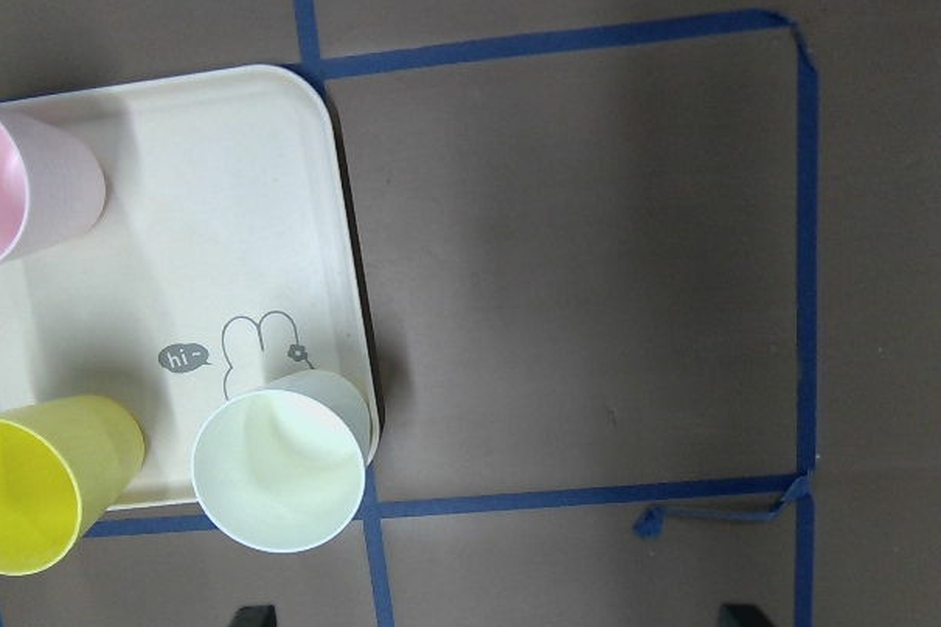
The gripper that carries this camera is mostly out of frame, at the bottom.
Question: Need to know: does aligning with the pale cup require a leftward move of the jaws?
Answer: yes

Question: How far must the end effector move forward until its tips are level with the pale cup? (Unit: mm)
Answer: 219 mm

